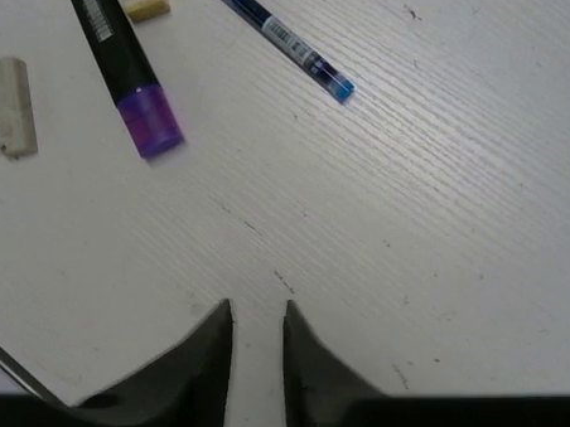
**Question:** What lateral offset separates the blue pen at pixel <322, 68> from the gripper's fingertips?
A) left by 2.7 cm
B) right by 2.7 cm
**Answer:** B

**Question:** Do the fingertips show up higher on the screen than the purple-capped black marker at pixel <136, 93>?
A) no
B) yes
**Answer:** A

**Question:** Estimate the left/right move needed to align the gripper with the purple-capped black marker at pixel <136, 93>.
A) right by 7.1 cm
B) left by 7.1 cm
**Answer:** B

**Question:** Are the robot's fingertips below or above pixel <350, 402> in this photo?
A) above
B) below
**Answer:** A

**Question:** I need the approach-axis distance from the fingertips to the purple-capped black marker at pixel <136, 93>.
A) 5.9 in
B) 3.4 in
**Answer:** A

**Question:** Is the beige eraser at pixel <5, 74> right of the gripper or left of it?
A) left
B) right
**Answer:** A

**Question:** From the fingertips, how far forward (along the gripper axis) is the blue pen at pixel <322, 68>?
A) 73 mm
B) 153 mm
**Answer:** B

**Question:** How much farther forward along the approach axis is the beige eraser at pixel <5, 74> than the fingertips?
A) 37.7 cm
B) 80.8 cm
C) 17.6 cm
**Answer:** C

